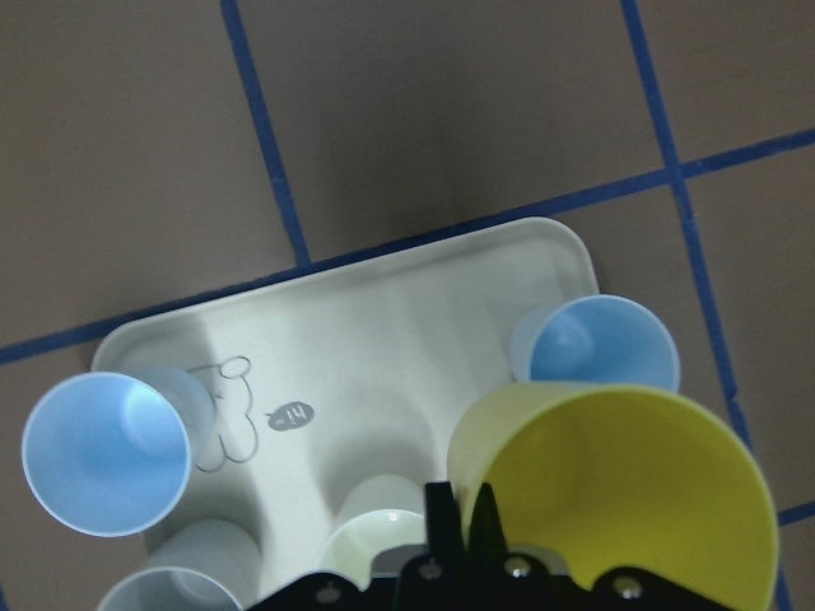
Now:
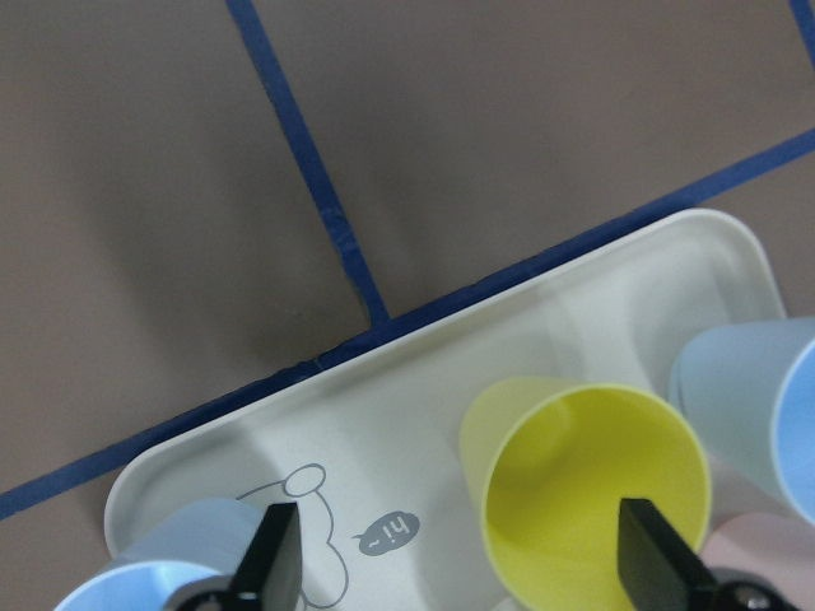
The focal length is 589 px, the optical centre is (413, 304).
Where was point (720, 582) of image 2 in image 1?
on the gripper
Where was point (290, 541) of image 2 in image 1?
on the gripper
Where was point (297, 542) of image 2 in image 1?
on the gripper
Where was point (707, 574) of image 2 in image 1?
on the gripper
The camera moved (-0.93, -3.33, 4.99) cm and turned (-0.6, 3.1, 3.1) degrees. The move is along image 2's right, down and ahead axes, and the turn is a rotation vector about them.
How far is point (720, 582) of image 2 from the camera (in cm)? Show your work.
Same point in image 1: it moves with the camera, so can't triangulate
Depth by eye ≈ 11.4 cm
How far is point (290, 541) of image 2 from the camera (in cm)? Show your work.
Same point in image 1: it moves with the camera, so can't triangulate
Depth by eye ≈ 13.6 cm
